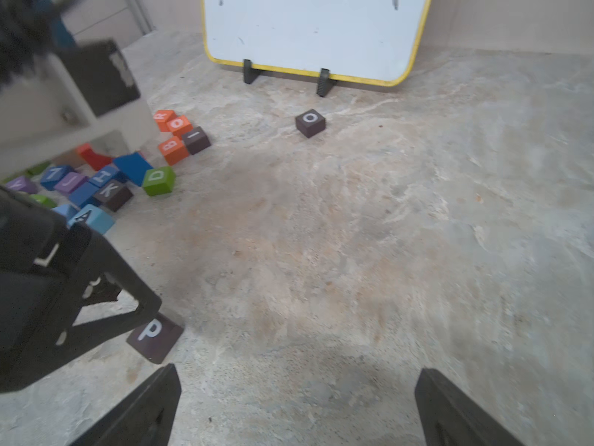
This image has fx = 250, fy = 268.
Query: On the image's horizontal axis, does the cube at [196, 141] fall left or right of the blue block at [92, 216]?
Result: Right
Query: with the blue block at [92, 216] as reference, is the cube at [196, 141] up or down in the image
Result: Up
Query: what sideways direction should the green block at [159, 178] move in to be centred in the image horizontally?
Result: Right
